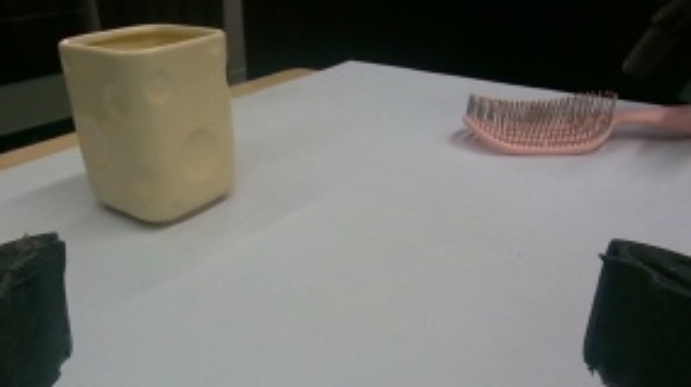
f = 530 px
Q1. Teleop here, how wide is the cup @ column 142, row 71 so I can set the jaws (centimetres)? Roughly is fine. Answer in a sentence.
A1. Edge to edge, the cup @ column 142, row 71 spans 10 cm.

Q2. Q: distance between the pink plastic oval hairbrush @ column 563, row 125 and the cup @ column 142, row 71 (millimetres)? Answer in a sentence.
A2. The straight-line distance between the pink plastic oval hairbrush @ column 563, row 125 and the cup @ column 142, row 71 is 347 mm.

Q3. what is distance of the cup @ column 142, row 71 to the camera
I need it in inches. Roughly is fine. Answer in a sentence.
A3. The cup @ column 142, row 71 sits 11 in from the camera.

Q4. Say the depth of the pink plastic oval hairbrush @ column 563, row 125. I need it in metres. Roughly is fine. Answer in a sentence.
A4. Seen from the camera, the pink plastic oval hairbrush @ column 563, row 125 lies at a depth of 0.44 m.

